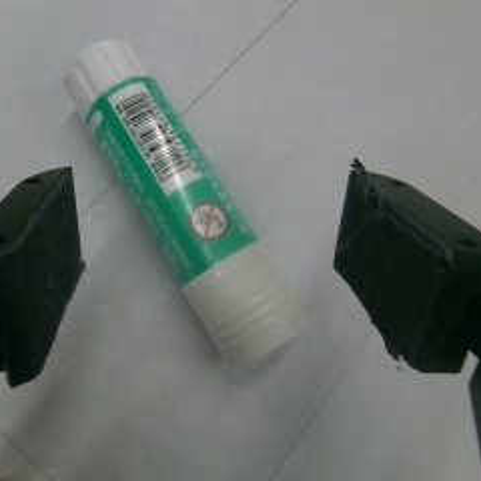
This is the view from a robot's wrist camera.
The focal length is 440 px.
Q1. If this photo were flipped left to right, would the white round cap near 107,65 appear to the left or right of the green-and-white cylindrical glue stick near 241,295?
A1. right

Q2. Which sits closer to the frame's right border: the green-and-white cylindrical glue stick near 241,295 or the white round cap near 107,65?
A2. the green-and-white cylindrical glue stick

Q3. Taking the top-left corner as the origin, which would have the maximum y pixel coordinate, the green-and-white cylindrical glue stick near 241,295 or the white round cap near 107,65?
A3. the green-and-white cylindrical glue stick

